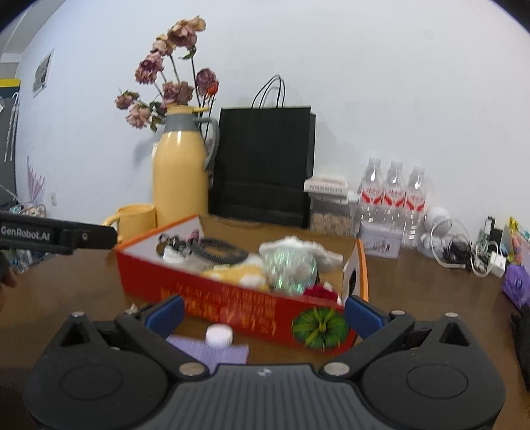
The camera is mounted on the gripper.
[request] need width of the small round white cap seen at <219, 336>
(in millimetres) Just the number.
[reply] 30
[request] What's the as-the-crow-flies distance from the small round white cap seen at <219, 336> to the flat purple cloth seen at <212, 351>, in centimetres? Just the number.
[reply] 2.0
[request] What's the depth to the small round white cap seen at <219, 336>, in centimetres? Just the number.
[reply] 24.9
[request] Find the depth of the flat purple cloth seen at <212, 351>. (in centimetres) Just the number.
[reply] 23.3
